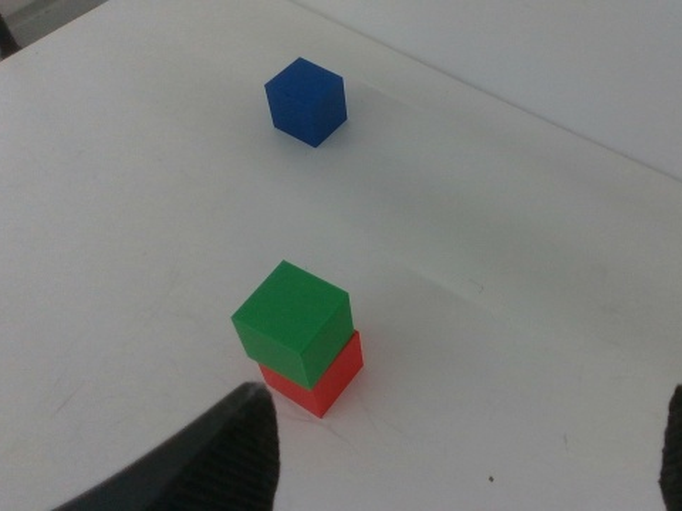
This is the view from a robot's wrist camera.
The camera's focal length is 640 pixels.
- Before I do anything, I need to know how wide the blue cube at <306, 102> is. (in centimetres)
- Close to 7.8 centimetres.
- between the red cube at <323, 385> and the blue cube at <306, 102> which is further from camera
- The blue cube sits farther back.
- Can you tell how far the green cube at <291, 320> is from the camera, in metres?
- Approximately 0.386 metres.
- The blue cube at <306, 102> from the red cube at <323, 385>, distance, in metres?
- Best guess: 0.266 metres.
